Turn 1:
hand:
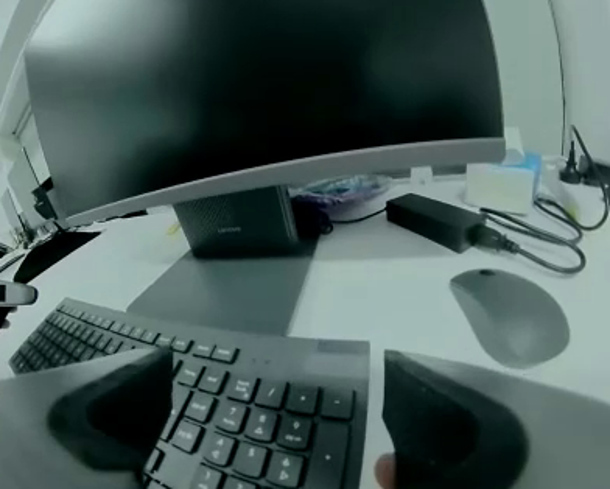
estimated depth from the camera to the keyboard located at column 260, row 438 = 11 centimetres.
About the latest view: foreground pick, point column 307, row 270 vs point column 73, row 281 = Point column 307, row 270.
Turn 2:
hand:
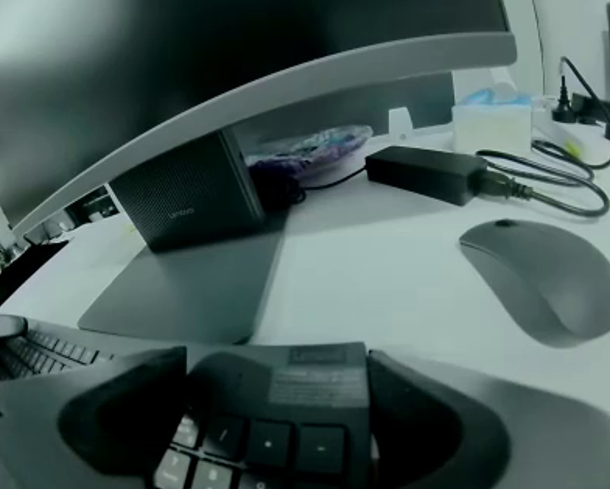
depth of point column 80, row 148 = 12 centimetres.
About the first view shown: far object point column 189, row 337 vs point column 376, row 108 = Point column 189, row 337.
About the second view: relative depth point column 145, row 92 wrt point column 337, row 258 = -9 centimetres.
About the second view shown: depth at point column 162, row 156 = 19 centimetres.
